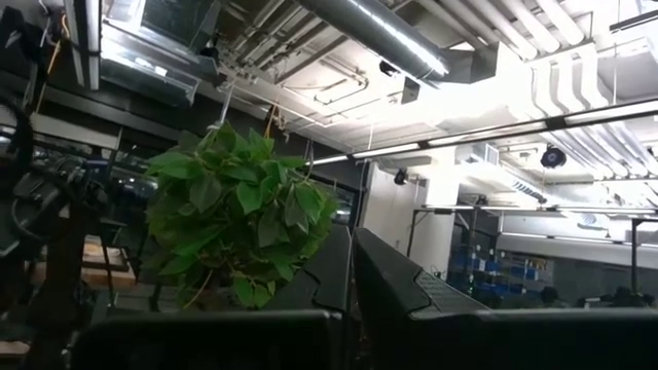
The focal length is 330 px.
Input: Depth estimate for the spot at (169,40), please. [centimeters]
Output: 354.6 cm
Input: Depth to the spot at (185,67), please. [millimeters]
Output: 3875 mm
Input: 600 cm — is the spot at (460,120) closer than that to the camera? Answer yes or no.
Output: Yes
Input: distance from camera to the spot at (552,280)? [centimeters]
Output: 460.2 cm
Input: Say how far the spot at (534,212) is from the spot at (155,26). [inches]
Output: 213.0 in
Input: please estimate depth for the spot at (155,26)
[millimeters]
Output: 3253 mm
